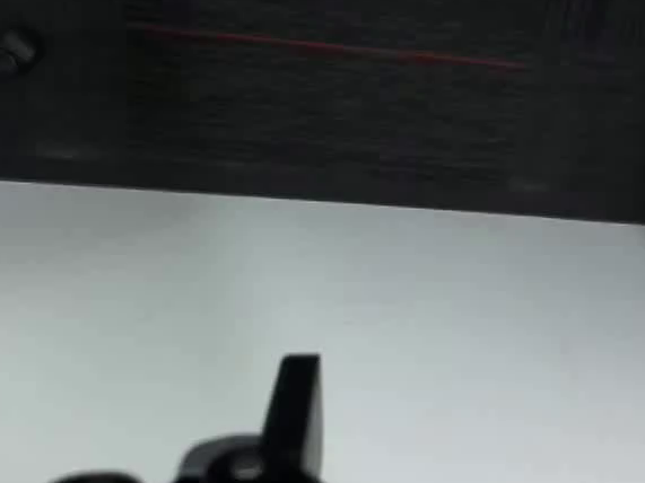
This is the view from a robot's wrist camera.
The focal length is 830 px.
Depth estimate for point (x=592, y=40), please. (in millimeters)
1271
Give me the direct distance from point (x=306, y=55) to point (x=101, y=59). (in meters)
0.303
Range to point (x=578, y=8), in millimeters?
1251
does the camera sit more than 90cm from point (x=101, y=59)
yes
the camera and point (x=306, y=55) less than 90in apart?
yes
